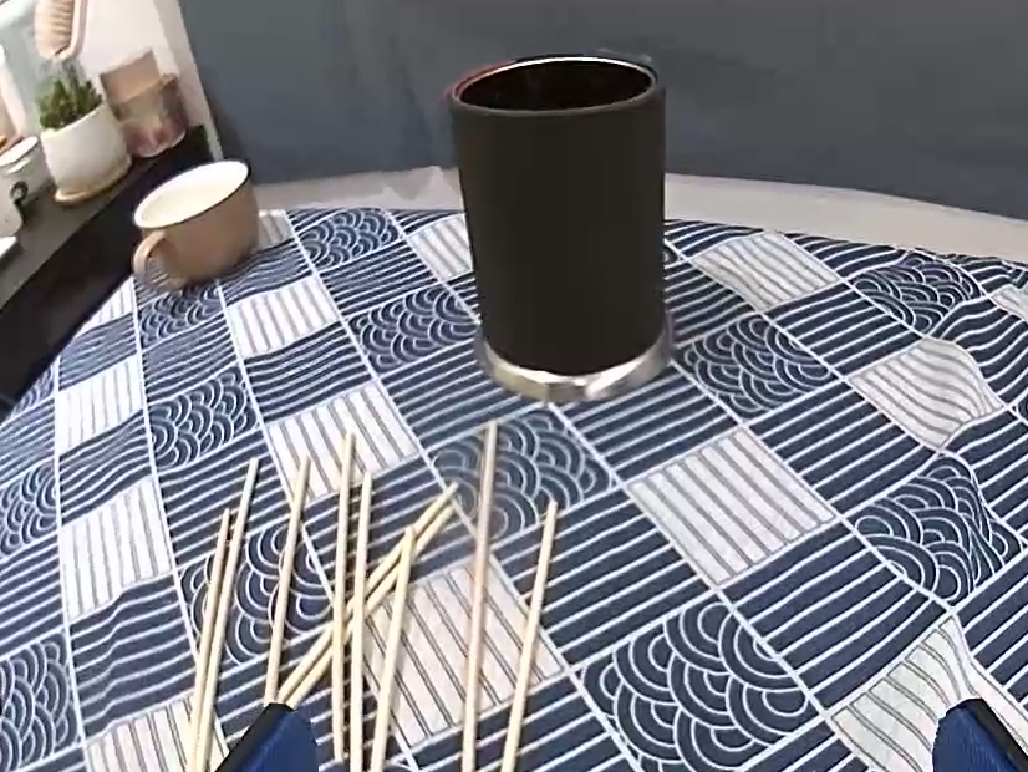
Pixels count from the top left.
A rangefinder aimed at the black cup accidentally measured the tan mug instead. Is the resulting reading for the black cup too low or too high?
Too high

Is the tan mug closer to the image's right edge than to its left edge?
No

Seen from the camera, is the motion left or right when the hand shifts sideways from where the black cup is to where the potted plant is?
Left

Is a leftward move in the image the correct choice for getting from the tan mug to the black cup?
No

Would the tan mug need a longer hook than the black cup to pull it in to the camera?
Yes

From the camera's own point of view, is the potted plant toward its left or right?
Left

